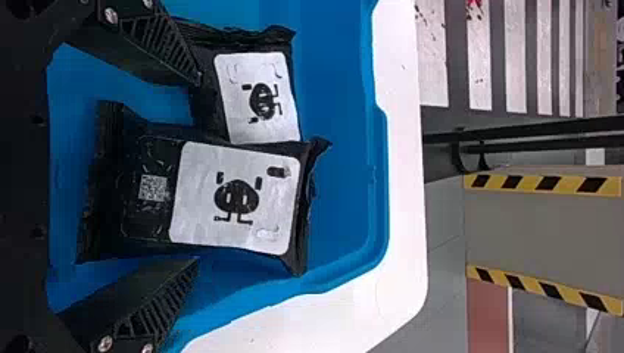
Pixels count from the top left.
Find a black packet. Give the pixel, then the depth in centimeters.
[236, 199], 17.2 cm
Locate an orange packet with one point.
The camera can't see the orange packet from here.
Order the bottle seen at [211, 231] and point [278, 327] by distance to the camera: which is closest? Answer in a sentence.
I don't see a bottle.
